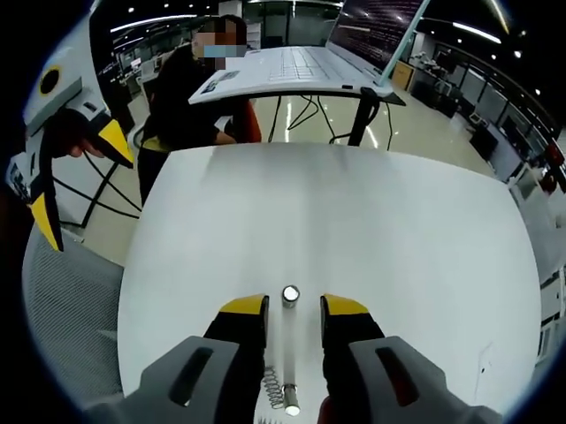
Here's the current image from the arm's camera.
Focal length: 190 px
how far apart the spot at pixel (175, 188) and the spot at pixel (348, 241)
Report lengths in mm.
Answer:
The distance is about 278 mm.
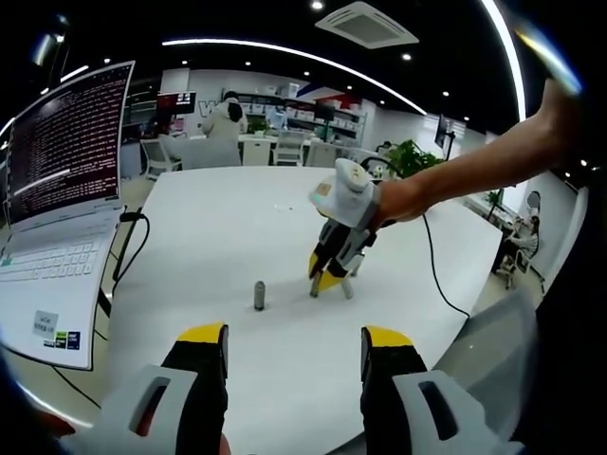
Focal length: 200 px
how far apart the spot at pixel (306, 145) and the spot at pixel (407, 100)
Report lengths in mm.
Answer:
The distance is about 4101 mm.
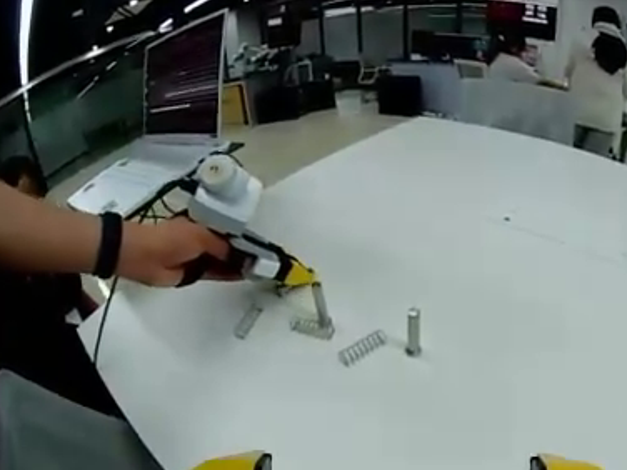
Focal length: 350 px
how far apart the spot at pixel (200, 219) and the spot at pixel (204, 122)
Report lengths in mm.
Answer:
The distance is about 306 mm.
